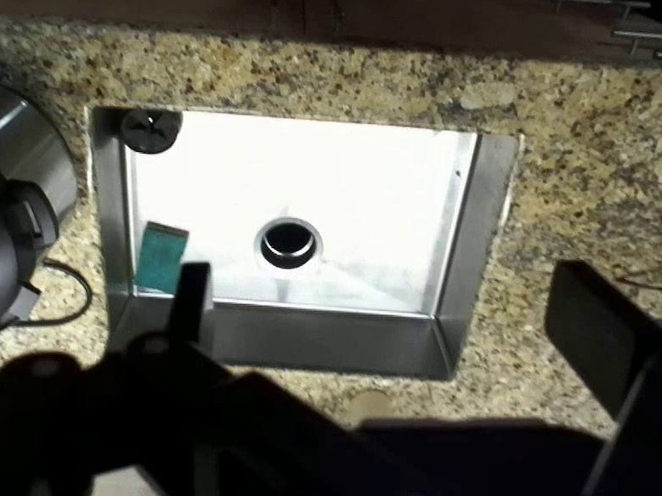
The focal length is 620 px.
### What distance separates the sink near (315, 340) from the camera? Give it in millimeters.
1006 millimeters

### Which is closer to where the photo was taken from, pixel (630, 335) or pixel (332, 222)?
pixel (630, 335)

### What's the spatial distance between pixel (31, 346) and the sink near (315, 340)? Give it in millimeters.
432 millimeters

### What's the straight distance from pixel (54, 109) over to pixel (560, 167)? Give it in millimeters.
595 millimeters

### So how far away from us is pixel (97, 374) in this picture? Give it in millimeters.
114 millimeters

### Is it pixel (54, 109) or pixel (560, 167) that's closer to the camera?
pixel (54, 109)

